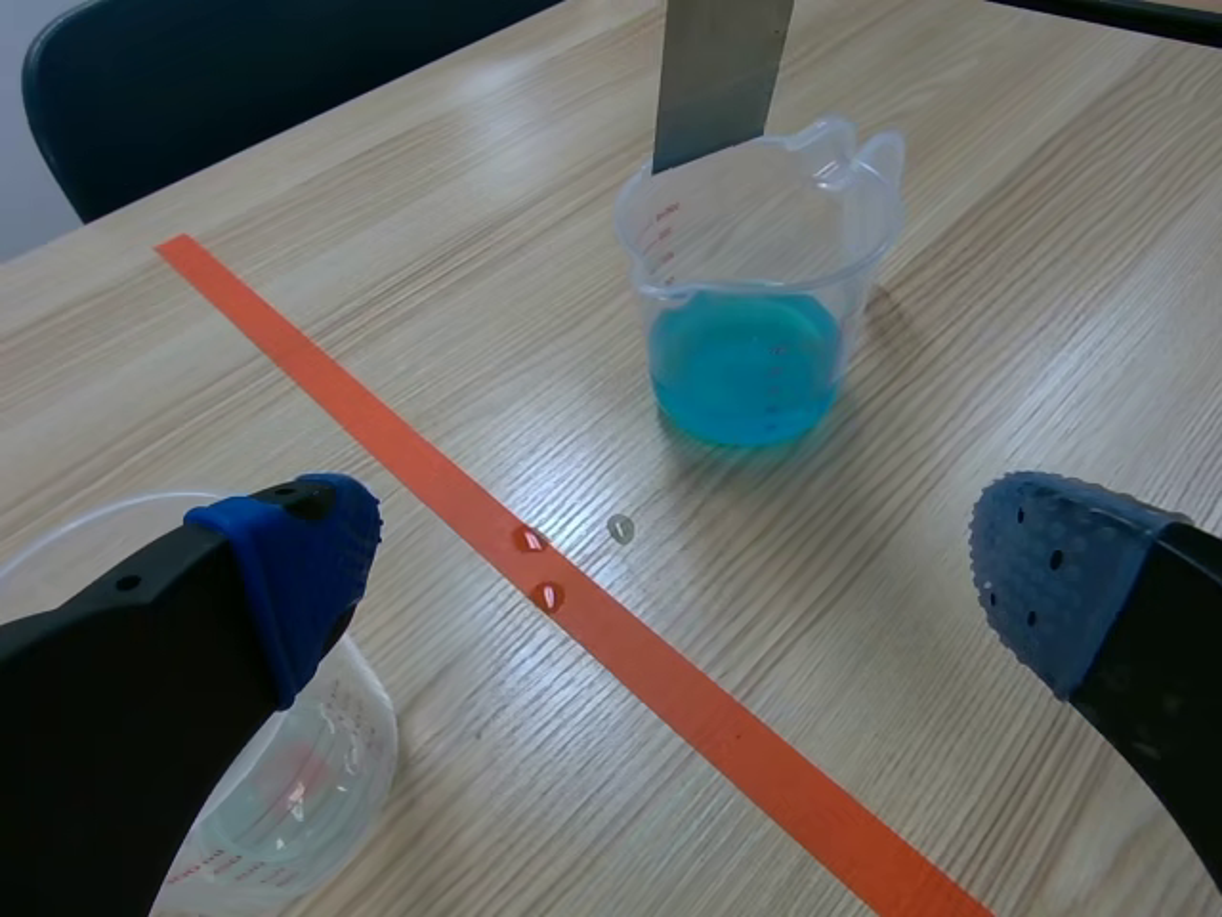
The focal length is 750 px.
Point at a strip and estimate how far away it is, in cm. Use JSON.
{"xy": [795, 793], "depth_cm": 21.2}
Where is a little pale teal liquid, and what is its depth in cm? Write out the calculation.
Position in the image: (739, 363)
Opposite edges: (652, 368), (835, 368)
Apparent size = 835 - 652 = 183 px
Actual size ≈ 6.6 cm
Depth = focal length * actual size / apparent size = 750 * 6.6 / 183 = 27.0 cm
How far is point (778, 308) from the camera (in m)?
0.234
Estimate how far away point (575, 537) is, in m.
0.275
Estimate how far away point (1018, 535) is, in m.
0.100
